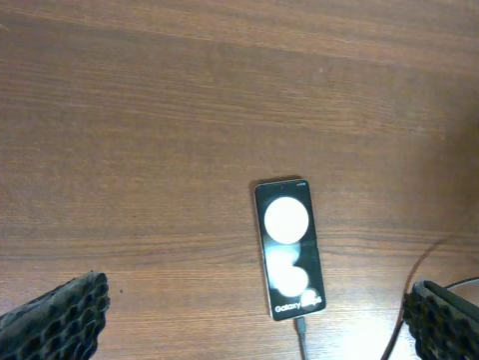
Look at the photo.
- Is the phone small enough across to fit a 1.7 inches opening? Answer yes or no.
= no
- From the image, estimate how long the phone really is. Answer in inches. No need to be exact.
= 7
